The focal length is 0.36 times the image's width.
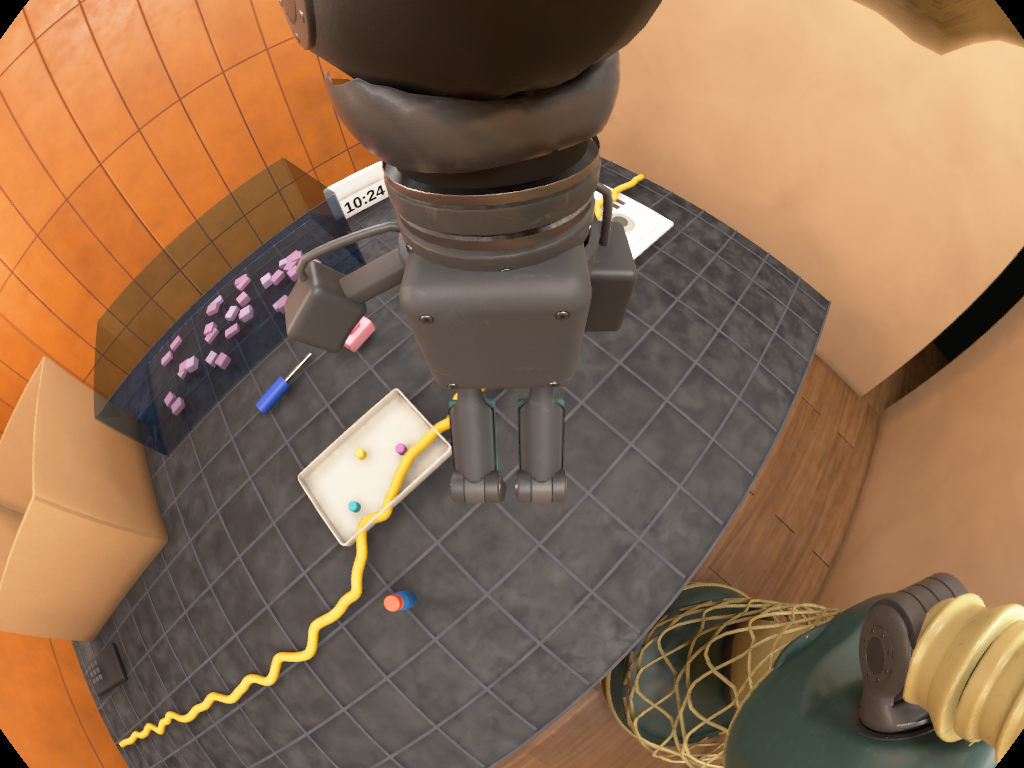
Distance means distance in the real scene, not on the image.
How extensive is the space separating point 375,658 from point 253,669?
0.242 metres

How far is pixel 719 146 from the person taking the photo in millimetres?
1171

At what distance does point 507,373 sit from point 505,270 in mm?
43

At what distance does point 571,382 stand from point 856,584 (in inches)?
53.16

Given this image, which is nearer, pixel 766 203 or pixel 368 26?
pixel 368 26

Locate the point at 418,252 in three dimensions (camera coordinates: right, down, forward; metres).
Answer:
(-0.027, -0.038, 0.101)

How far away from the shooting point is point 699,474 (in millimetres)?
508

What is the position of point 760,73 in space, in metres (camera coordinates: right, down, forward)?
(0.908, -1.135, 0.797)

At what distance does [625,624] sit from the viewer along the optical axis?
0.417 metres

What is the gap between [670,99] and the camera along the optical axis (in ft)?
3.816

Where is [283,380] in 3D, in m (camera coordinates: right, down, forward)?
(-0.412, -0.006, 0.584)

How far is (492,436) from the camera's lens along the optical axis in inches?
6.31

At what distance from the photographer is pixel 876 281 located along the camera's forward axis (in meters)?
0.956

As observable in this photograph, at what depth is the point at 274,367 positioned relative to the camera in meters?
0.629

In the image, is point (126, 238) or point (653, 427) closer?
point (653, 427)

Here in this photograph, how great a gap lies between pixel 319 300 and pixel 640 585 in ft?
1.678

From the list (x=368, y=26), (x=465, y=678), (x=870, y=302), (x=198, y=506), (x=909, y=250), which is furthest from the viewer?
(x=870, y=302)

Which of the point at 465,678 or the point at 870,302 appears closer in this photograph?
the point at 465,678

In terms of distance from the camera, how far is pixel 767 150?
40.08 inches

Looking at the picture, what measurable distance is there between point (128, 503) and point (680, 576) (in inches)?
37.74

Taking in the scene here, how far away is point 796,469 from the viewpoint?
1.193 meters

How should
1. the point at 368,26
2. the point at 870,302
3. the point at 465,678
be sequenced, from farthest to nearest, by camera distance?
the point at 870,302, the point at 465,678, the point at 368,26

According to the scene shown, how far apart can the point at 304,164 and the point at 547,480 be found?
1698 millimetres
